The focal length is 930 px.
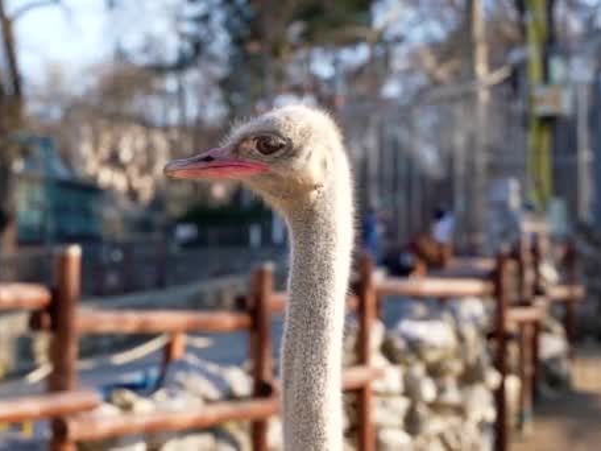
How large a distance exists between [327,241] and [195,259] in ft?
46.1

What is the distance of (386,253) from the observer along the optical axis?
11657mm

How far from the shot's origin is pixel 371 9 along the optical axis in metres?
16.5

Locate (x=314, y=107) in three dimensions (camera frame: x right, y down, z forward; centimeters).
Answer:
(3, -29, 231)

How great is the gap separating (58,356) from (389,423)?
2.32 metres

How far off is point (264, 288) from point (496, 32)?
1930cm

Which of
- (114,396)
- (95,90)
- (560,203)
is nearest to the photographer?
(114,396)

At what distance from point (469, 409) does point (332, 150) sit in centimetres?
411

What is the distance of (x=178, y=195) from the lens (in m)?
24.0

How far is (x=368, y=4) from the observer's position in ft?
53.4

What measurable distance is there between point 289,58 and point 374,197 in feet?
12.7

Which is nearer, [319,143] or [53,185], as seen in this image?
[319,143]

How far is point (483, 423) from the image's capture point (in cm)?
592

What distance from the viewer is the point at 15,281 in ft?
39.3

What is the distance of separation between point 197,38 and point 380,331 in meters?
14.1

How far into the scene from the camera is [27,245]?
1758cm

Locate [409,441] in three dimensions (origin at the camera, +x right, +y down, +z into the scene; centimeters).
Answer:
(58, 116, 502)

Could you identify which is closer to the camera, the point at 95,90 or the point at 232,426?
the point at 232,426

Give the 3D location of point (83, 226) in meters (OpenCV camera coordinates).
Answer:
(-4.65, 0.01, 19.80)

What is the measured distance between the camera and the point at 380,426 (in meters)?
5.00

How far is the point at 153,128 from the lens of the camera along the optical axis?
23846mm

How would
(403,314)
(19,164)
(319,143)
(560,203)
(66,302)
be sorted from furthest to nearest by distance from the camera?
(19,164), (560,203), (403,314), (66,302), (319,143)

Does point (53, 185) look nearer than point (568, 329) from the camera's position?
No
